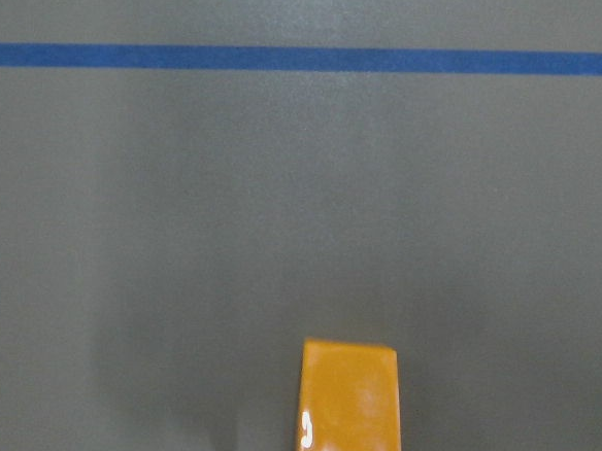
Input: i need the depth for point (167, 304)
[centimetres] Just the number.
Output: 17.9
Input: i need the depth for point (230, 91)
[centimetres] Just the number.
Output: 19.1
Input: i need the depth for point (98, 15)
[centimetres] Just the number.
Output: 19.5
